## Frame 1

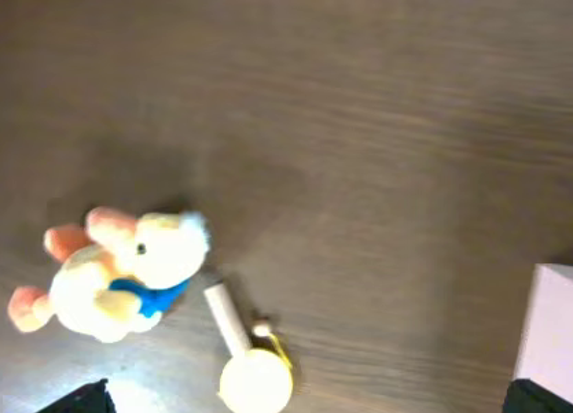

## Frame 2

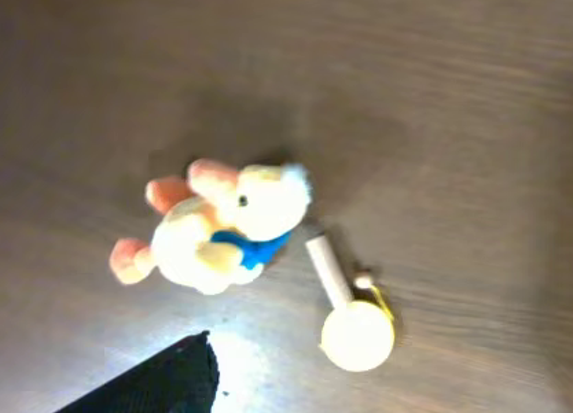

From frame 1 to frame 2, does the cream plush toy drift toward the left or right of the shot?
right
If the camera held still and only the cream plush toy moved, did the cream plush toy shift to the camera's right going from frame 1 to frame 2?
yes
